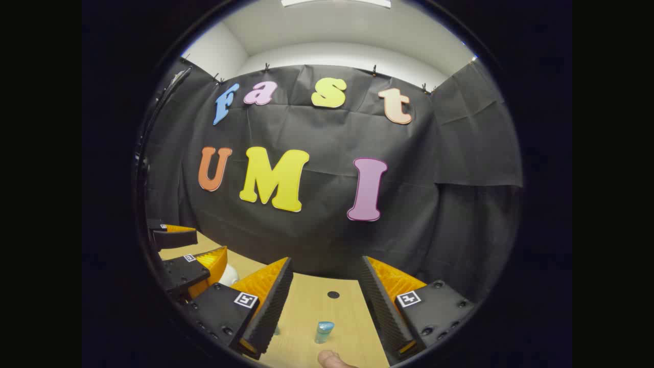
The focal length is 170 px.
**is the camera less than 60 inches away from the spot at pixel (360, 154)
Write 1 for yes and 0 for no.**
1

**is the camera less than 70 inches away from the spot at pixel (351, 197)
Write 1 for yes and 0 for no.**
1

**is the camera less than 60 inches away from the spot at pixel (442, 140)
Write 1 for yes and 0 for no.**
1

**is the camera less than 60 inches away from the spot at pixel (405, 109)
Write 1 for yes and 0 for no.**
1

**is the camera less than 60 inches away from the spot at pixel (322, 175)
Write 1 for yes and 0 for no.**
1

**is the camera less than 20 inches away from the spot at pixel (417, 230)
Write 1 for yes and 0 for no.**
0

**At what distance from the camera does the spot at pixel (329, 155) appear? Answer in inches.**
29.8 inches

